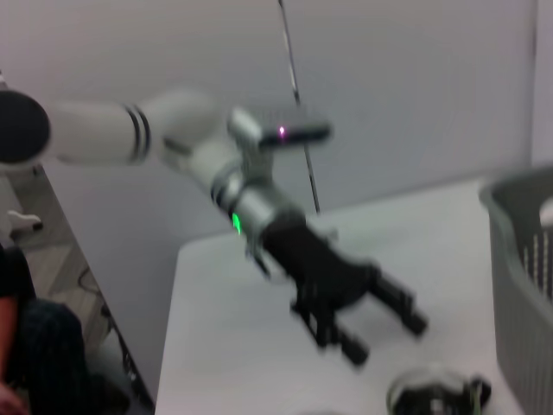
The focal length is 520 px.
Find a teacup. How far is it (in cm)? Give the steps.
Location: (437, 394)
Edge pixels: (388, 391), (491, 391)
Apparent span = 491 - 388 = 103 px
Actual span ≈ 8.9 cm
Distance = focal length * actual span / apparent span = 520 * 8.9 / 103 = 44.9 cm
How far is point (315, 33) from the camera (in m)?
0.72
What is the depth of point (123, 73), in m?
0.72
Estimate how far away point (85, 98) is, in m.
0.73
